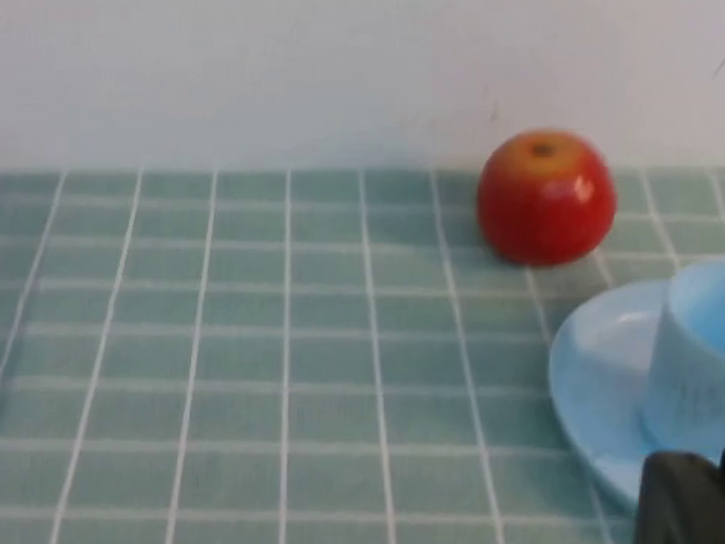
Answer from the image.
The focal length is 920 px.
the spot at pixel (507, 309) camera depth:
21.8in.
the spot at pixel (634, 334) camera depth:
21.1in.
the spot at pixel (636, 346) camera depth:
20.8in.
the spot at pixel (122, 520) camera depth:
16.5in.
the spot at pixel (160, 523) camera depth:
16.5in.
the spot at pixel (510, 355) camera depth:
20.6in.
